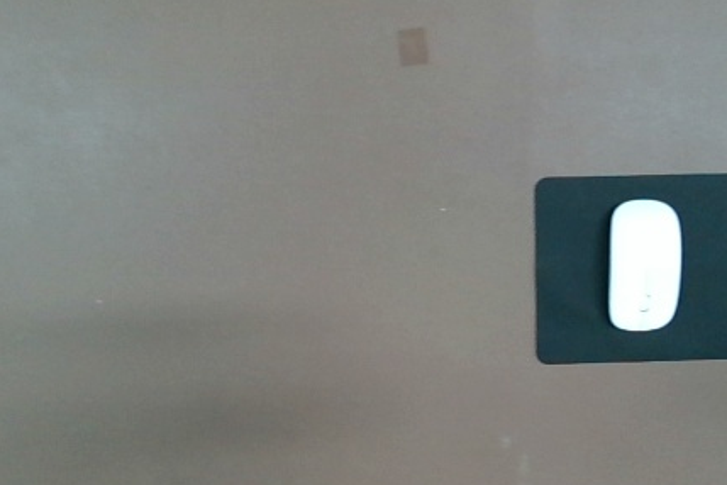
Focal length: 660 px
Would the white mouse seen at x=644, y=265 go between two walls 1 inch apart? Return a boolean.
False
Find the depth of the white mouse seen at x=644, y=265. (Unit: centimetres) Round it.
56 centimetres.
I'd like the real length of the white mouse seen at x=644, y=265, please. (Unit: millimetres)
113 millimetres.
